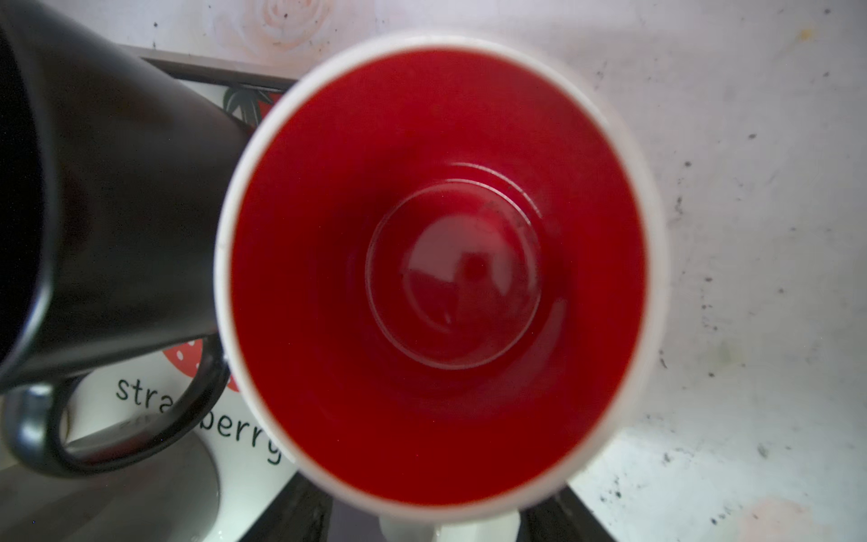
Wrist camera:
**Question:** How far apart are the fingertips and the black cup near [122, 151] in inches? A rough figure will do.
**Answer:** 4 inches

